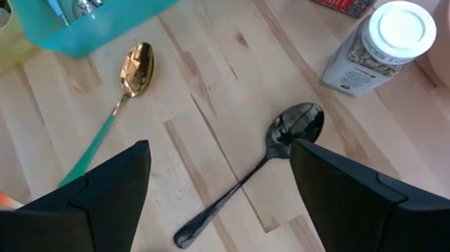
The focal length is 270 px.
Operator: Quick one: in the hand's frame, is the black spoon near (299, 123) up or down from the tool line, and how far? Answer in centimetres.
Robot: 5.1 centimetres down.
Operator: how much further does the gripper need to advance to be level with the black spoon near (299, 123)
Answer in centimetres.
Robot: 14.8 centimetres.
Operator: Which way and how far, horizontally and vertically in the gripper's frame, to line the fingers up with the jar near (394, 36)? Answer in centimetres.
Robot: 12.7 centimetres right / 3.8 centimetres up.
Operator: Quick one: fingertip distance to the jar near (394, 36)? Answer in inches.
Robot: 6.5 inches.
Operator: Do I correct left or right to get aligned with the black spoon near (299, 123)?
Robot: Right.
